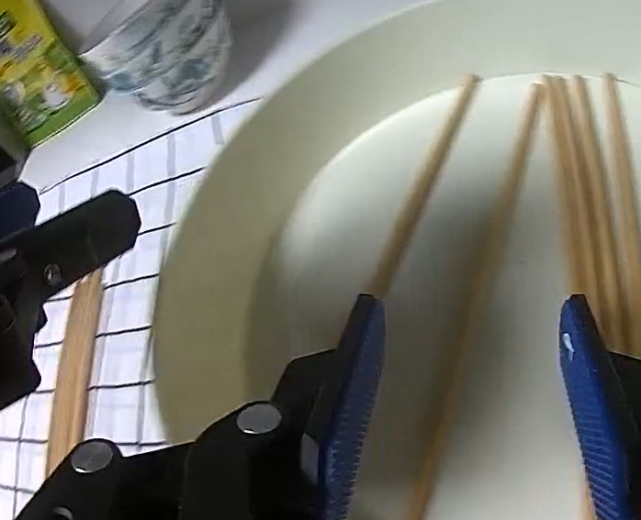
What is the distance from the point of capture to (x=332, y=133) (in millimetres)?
309

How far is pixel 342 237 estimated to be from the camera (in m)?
0.290

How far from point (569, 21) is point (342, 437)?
24.3cm

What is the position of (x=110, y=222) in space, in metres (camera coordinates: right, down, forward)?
(-0.060, -0.009, 0.152)

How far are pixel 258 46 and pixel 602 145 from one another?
33.0 cm

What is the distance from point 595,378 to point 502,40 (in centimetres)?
23.5

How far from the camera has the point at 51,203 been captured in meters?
0.487

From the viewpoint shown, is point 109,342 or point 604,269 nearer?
point 604,269

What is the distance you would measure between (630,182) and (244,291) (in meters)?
0.197

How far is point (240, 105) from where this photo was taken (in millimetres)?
392

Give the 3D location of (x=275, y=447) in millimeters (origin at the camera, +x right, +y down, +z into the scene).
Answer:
(-8, 27, 80)

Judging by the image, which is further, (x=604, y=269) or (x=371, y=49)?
(x=371, y=49)

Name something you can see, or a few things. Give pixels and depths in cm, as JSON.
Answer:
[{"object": "yellow-green pouch", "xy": [28, 64], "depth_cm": 54.1}]

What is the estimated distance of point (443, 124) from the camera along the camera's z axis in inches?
11.49

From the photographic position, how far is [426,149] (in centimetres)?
29.0

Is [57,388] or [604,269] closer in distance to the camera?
[604,269]

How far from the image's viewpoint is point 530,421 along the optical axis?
7.97 inches

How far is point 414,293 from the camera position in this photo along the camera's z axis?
25.4 cm
